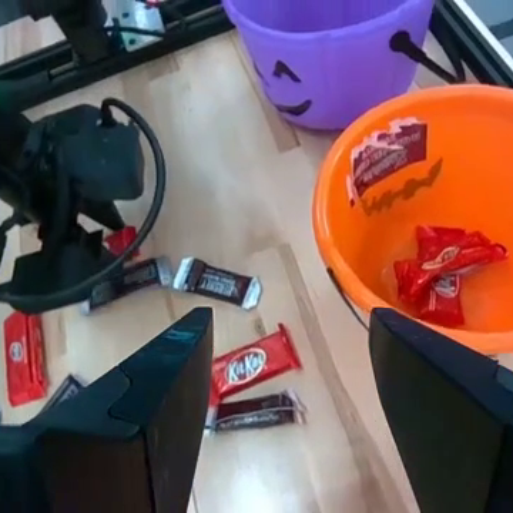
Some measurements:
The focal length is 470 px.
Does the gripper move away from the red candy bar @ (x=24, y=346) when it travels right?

yes

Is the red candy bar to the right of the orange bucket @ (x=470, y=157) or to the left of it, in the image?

left

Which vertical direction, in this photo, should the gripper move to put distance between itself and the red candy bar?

up

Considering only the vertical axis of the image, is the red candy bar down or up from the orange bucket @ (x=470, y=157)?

down

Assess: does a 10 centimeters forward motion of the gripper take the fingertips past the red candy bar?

no

